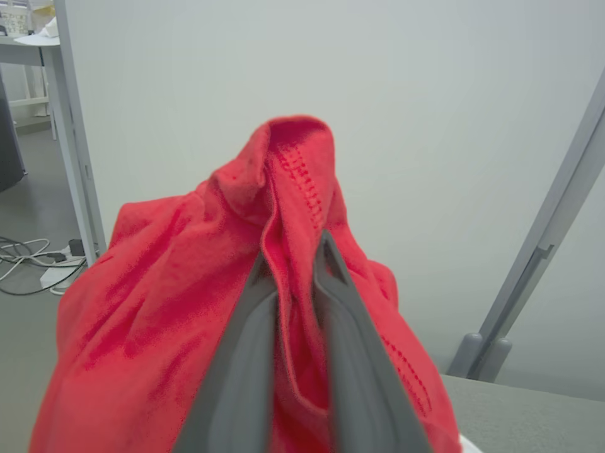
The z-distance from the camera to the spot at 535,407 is 44 centimetres.
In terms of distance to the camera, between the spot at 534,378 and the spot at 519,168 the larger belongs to the spot at 534,378.
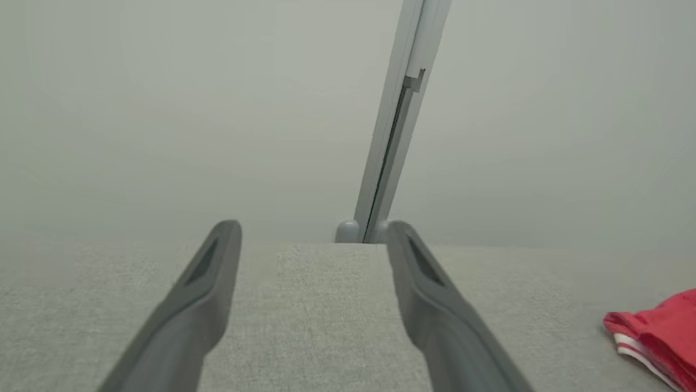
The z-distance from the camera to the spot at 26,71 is 45 centimetres.
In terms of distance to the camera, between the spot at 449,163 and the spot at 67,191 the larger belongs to the spot at 449,163.
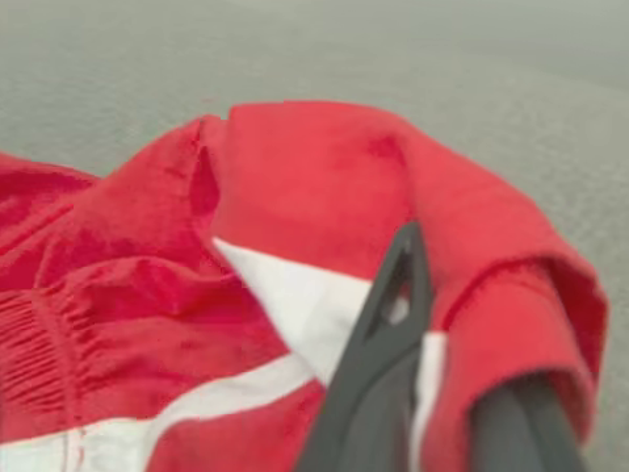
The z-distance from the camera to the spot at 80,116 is 40 centimetres.
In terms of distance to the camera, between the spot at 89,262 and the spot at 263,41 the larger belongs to the spot at 263,41.
